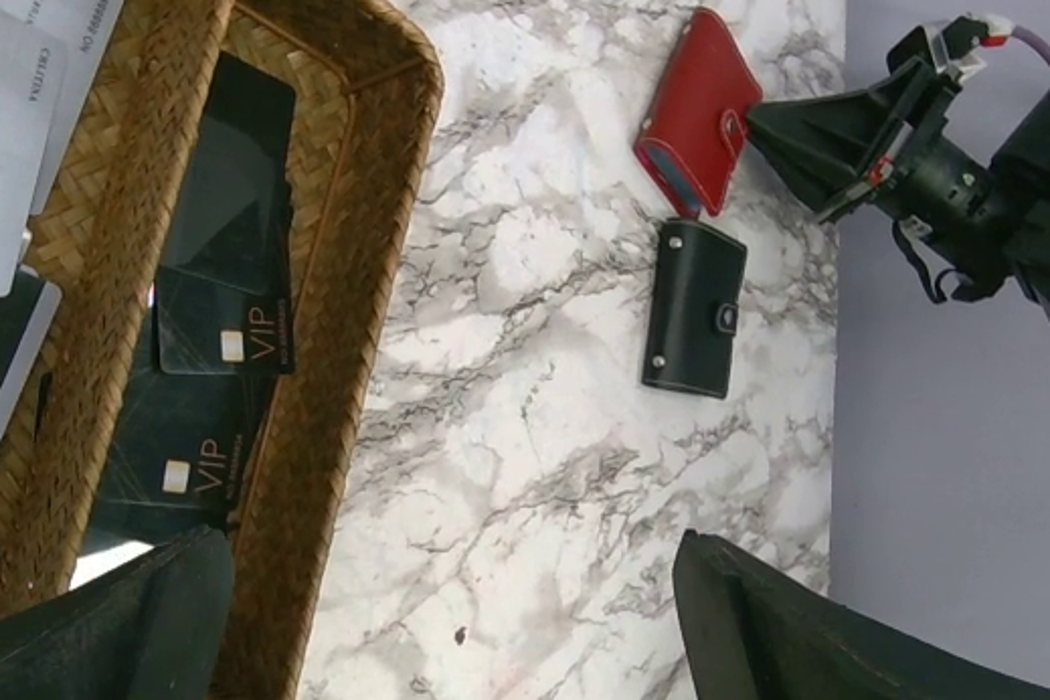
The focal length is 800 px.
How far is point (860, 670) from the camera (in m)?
0.082
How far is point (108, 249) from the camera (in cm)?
25.4
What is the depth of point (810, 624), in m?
0.097
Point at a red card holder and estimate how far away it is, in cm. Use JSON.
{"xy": [692, 136], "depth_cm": 47.4}
